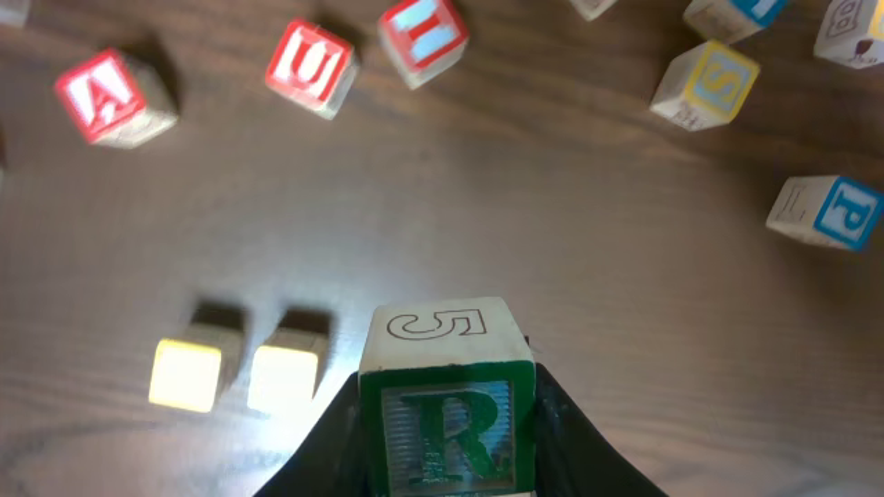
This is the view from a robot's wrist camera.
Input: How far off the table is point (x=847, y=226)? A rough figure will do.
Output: 3 cm.
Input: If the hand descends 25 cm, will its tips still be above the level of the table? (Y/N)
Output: N.
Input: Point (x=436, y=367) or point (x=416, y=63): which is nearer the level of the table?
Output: Point (x=416, y=63).
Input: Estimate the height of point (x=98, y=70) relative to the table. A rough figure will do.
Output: 3 cm.
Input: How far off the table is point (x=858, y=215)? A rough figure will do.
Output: 3 cm.
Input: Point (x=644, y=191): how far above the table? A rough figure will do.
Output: 0 cm.
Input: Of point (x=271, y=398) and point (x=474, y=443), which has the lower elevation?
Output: Point (x=271, y=398).
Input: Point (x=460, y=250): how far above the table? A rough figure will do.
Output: 0 cm.
